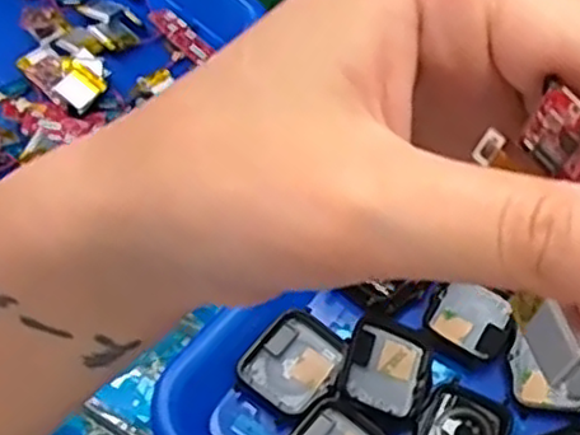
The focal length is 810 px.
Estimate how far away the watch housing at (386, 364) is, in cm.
34.2
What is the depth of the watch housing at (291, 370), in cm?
34.3
